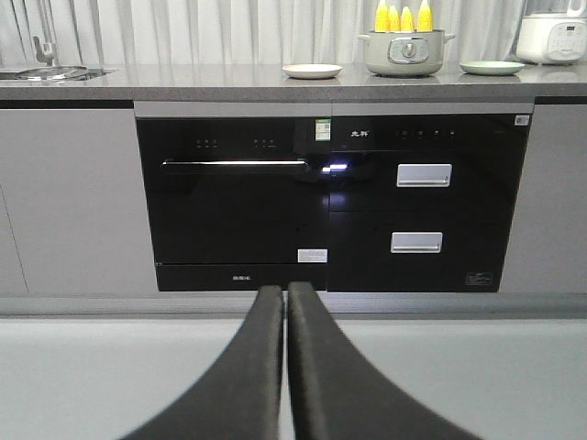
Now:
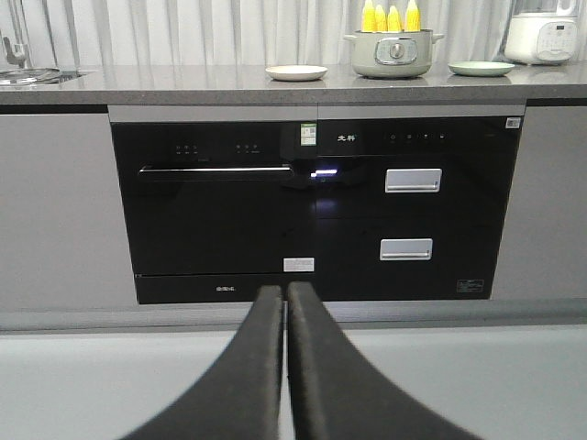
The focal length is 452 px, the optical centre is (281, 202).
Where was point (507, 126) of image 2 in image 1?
[516, 123]
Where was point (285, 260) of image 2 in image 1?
[299, 251]
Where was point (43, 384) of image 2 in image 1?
[69, 364]
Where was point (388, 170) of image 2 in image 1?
[399, 165]
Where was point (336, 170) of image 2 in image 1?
[347, 165]
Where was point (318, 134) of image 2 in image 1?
[332, 129]
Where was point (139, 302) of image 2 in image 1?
[160, 290]
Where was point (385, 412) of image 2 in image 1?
on the gripper
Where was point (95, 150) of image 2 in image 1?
[121, 144]
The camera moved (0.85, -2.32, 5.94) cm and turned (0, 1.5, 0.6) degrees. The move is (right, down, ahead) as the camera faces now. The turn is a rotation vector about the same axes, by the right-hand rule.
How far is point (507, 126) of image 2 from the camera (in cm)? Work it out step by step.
Match in image 1: (516, 123)
Lens distortion: small
Without the rotation = (516, 123) rotated by (0, -1.5, -0.6) degrees = (500, 122)
Parallax in x = 500 - 507 = -7 px, too small to triangulate
Depth: about 129.2 cm
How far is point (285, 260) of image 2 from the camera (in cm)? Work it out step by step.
Match in image 1: (299, 251)
Lens distortion: small
Without the rotation = (299, 251) rotated by (0, -1.5, -0.6) degrees = (288, 251)
Parallax in y = 251 - 260 = -9 px, too small to triangulate
Depth: about 146.2 cm
